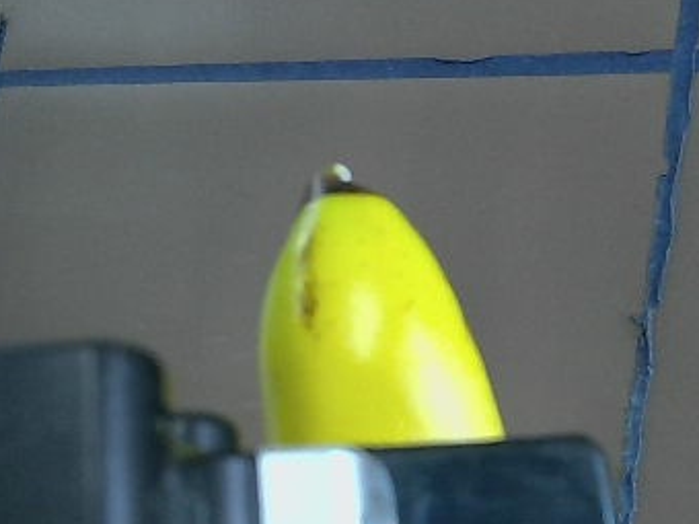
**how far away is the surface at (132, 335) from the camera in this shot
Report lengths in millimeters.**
504 mm, roughly.

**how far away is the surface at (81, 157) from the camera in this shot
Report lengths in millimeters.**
542 mm, roughly.

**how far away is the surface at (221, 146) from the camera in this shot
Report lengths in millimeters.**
500 mm, roughly.

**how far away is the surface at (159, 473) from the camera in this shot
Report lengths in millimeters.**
89 mm, roughly.

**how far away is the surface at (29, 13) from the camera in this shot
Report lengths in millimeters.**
579 mm, roughly.

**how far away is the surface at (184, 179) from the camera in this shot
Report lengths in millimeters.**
507 mm, roughly.

